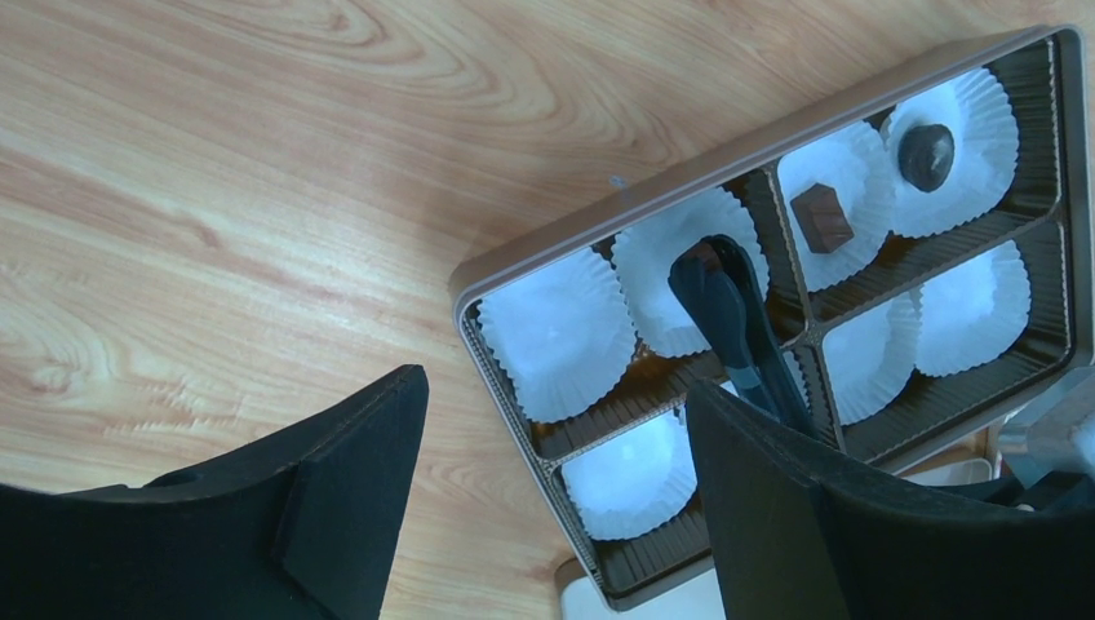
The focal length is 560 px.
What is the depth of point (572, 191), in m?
0.287
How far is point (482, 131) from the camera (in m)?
0.269
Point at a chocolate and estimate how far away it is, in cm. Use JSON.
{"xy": [815, 206], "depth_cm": 30.0}
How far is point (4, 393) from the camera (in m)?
0.258
